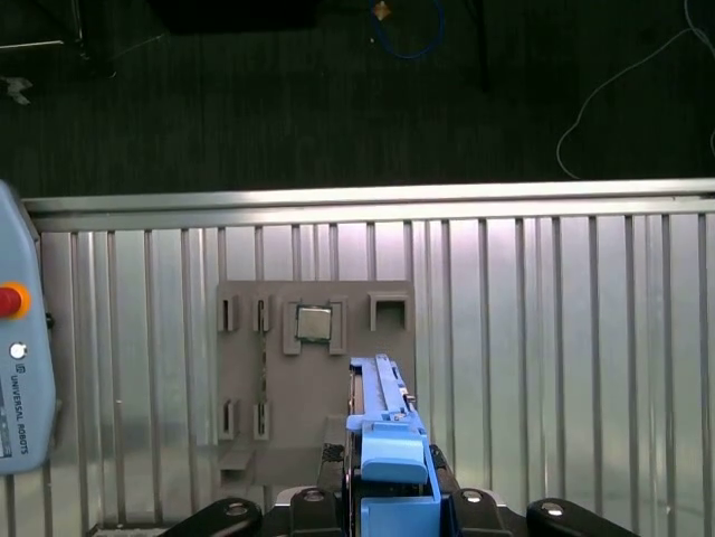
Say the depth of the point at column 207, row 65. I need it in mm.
~1278 mm
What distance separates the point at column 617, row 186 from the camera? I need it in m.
~0.471 m
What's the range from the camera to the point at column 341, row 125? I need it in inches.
~50.5 in
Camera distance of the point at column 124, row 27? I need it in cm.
~127.3 cm
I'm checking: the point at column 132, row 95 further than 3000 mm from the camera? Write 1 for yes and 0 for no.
0
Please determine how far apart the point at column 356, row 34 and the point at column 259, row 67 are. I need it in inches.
~11.8 in
